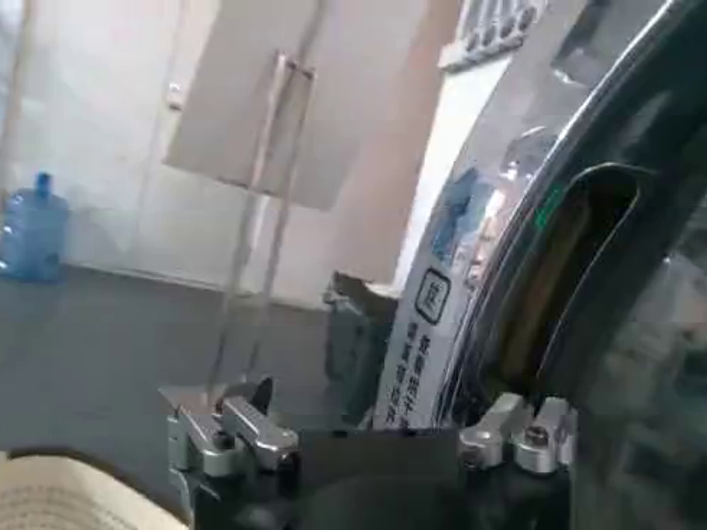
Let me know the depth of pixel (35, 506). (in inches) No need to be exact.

24

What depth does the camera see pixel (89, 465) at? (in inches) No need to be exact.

25

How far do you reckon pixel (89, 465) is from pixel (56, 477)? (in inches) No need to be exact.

2

